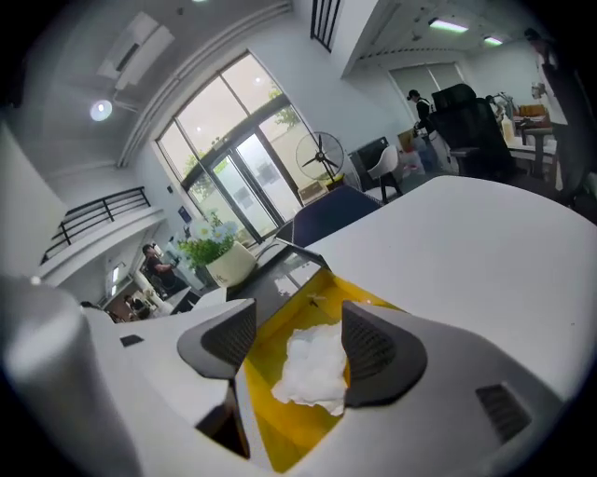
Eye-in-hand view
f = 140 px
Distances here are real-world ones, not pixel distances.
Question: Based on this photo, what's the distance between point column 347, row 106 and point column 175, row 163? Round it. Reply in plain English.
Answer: Looks like 4.4 m.

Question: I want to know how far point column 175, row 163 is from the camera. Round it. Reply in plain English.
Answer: It's about 2.9 m away.

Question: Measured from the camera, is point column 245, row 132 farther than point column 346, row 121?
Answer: yep

